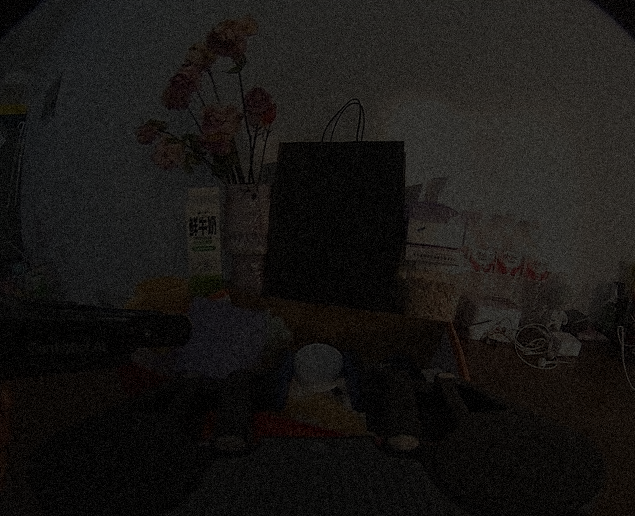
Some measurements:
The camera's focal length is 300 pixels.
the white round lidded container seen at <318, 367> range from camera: 0.14m
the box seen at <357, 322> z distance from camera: 0.40m
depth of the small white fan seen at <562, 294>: 0.45m
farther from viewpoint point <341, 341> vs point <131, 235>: Point <131, 235>
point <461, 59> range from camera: 0.45m
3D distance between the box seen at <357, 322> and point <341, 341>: 0.04m
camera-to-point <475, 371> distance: 0.37m
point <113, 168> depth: 0.87m
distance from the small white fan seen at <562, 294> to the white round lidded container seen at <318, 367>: 0.59m
